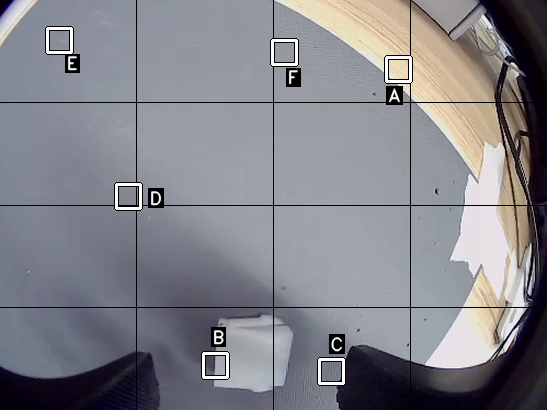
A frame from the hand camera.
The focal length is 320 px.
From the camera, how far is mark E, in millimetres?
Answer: 97
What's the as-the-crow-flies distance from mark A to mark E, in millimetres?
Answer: 176
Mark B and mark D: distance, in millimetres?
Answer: 66
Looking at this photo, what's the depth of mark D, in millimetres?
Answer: 97
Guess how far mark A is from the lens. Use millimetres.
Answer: 116
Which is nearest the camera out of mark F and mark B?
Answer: mark B
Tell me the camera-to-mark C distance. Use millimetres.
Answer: 100
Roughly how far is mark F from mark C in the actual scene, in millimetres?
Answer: 128
